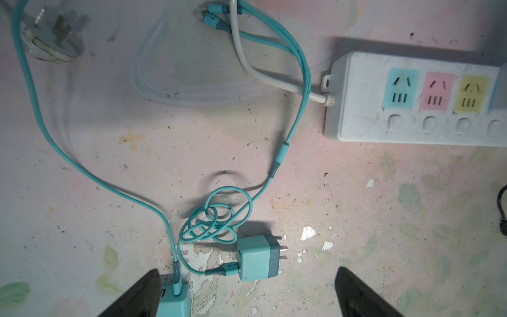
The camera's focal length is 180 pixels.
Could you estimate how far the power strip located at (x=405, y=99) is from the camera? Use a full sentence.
From where the picture was taken, the power strip located at (x=405, y=99) is about 17.6 centimeters away.
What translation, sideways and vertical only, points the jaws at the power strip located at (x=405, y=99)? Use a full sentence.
The sideways and vertical offset from the gripper's axis to the power strip located at (x=405, y=99) is 15.6 centimeters to the right and 6.7 centimeters up.
